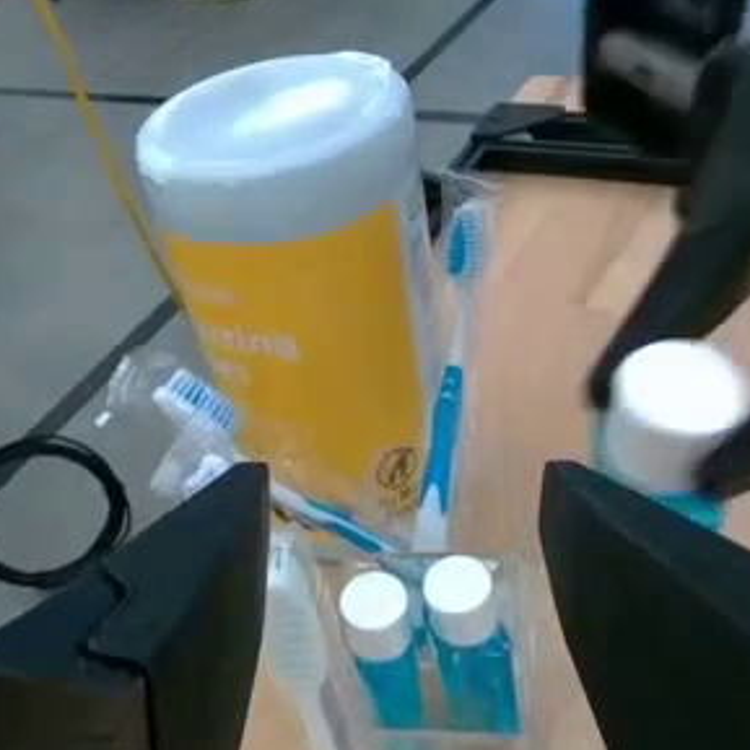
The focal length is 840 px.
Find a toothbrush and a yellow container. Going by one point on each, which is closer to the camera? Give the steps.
Toothbrush: pixel (468, 232), depth ≈ 32.9 cm
Yellow container: pixel (278, 167), depth ≈ 28.3 cm
Depths: 28.3 < 32.9
Closer: yellow container
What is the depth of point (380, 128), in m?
0.292
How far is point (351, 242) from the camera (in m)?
0.301
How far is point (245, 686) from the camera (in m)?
0.091
